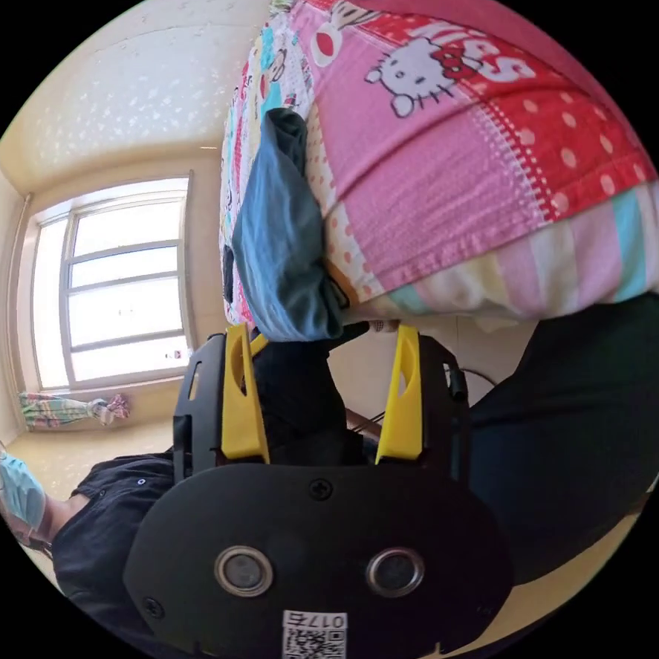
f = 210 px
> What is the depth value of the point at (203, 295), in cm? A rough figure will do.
137
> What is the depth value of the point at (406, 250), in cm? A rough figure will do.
11
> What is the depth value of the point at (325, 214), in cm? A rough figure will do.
15
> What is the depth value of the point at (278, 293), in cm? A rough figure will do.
17
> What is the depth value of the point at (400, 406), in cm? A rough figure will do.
7
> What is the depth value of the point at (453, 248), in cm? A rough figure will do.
9
